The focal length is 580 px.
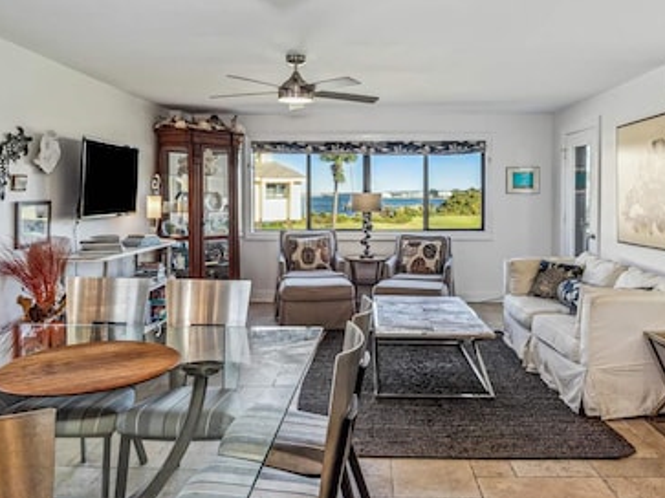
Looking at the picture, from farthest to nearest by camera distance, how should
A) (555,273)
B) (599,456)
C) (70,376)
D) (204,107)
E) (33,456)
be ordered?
(204,107), (555,273), (599,456), (70,376), (33,456)

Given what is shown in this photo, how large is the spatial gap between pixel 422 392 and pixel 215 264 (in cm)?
355

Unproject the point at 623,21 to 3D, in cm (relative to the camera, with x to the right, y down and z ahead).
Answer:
(175, -137, 329)

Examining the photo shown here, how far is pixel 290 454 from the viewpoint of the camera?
2.09 metres

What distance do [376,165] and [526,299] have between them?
305cm

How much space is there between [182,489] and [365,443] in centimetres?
177

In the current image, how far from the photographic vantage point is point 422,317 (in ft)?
13.8

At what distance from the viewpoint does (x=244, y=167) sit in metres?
7.34

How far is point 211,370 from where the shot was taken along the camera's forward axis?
240cm

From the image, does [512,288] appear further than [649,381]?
Yes

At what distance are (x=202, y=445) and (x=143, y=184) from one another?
5102 millimetres

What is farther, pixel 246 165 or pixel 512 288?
pixel 246 165

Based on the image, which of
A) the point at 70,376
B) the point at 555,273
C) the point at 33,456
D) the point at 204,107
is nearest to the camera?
the point at 33,456

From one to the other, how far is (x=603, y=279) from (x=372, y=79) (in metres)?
2.63

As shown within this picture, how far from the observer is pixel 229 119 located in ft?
23.1

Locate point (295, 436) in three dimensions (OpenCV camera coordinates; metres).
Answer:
(-0.13, 0.69, 2.19)

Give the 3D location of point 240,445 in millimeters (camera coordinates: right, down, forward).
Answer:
(-266, 578, 1765)

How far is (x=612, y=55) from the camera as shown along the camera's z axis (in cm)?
412

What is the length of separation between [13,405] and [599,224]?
5.32 m

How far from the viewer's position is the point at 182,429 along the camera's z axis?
188 cm

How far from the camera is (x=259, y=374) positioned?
2.38m

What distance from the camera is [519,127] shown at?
711cm

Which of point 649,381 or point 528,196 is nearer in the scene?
point 649,381
